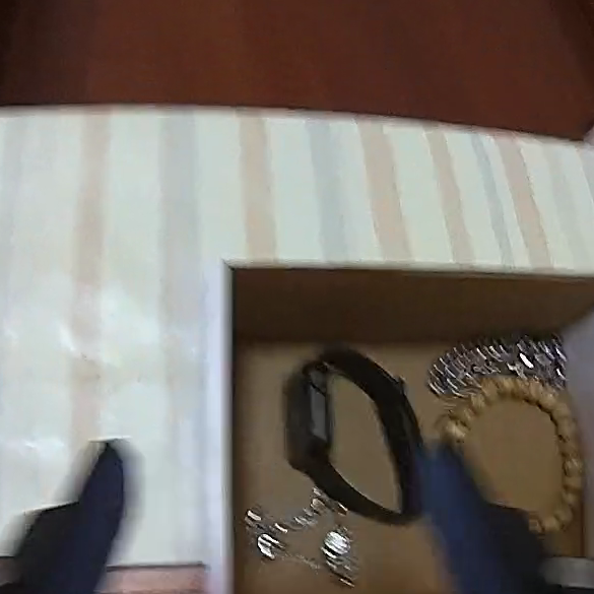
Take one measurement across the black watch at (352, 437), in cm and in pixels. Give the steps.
Actual size ≈ 6.7 cm
Endpoints: (352, 349), (352, 512)
Size in pixels = 512 - 349 = 163 px
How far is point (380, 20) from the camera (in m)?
1.021
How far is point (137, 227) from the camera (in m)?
0.287
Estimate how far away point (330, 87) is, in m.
0.935
